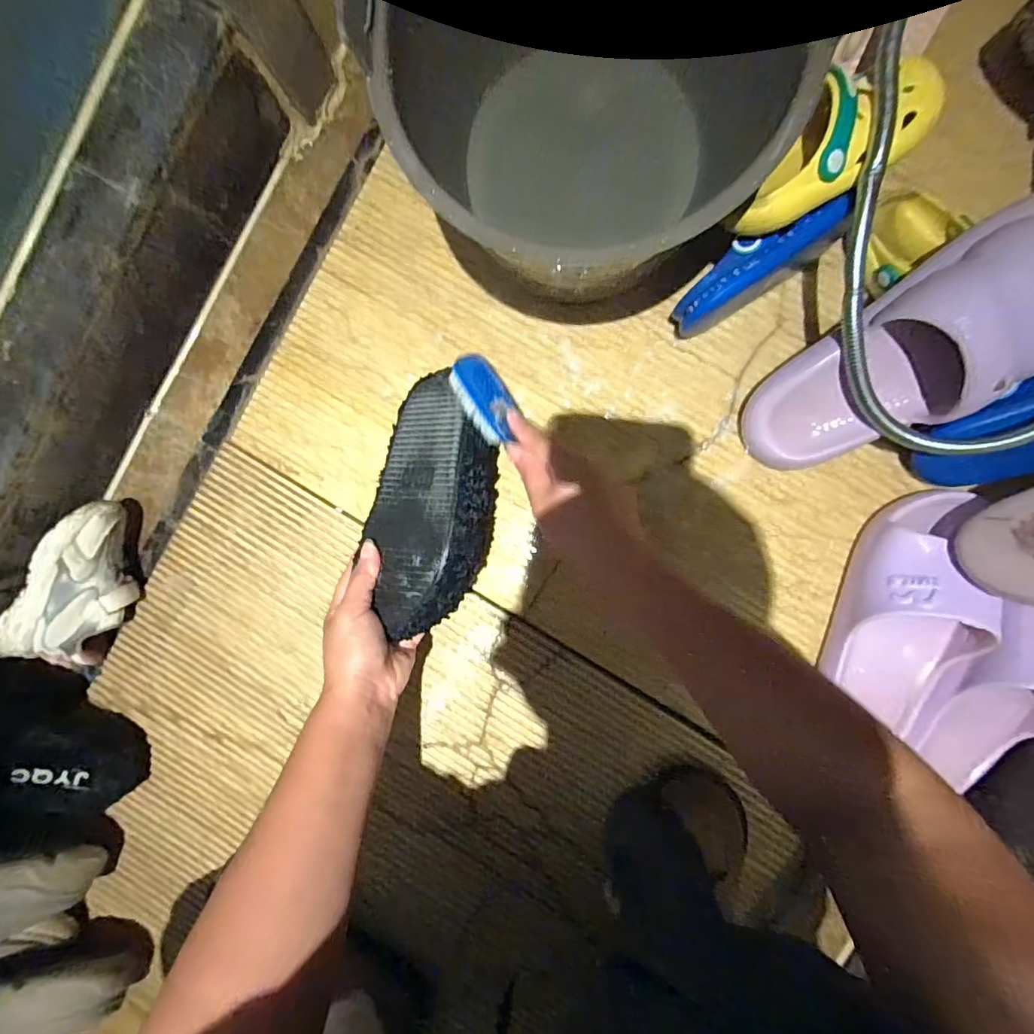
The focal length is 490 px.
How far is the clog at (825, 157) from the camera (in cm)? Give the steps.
Edge pixels: (732, 232), (935, 65)
Physical size across the line of sight ≈ 19.3 cm
Apparent size = √((935 - 732)² + (232 - 65)²) = 263 px
Distance = focal length · physical size / apparent size = 490 · 19.3 / 263 = 36.0 cm
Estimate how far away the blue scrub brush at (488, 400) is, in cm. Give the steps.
Edge pixels: (460, 357), (511, 442)
Physical size across the line of sight ≈ 8.6 cm
Apparent size = √((511 - 460)² + (442 - 357)²) = 99 px
Distance = focal length · physical size / apparent size = 490 · 8.6 / 99 = 42.6 cm
